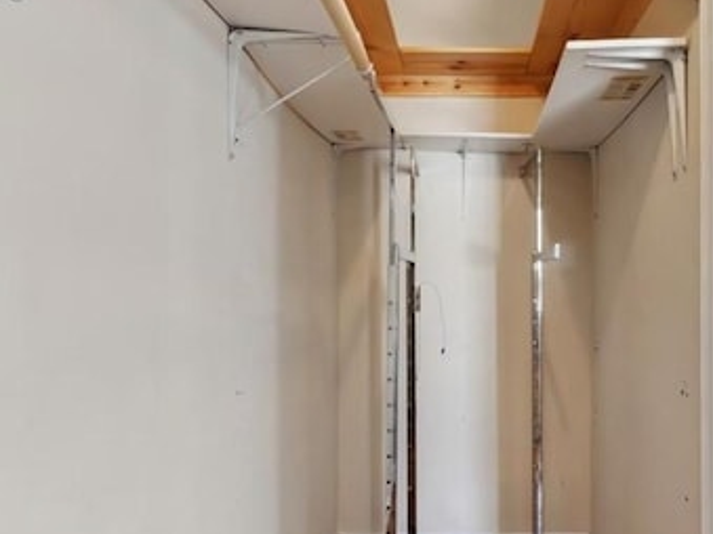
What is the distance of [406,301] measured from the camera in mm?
2628

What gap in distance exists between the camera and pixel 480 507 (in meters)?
2.91

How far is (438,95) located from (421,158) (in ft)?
1.10

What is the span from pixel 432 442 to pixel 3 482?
2.36 m

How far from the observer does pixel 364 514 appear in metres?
3.02

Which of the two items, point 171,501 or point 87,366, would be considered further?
point 171,501

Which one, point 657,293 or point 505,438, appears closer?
point 657,293

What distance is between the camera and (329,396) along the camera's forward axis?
2878mm

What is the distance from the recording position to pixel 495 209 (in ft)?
9.60

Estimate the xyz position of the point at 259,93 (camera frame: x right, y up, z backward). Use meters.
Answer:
(-0.28, 0.54, -1.88)

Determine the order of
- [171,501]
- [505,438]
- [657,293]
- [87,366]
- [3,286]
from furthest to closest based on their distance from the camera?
[505,438] → [657,293] → [171,501] → [87,366] → [3,286]

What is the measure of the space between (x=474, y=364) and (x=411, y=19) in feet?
6.07

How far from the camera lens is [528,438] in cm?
288

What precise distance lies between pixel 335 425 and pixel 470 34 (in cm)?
216

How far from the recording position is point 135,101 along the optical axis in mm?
1235

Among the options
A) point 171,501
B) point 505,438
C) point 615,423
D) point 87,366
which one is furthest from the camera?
point 505,438

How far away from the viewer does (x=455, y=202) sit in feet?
9.72

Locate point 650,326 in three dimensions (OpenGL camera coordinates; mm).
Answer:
(1018, -207, -1797)

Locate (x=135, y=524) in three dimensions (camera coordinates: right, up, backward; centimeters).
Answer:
(-41, -51, -122)

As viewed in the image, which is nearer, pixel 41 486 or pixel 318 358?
pixel 41 486

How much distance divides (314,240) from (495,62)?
4.03 feet

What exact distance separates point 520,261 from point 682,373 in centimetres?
147

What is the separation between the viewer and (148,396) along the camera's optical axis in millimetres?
1277
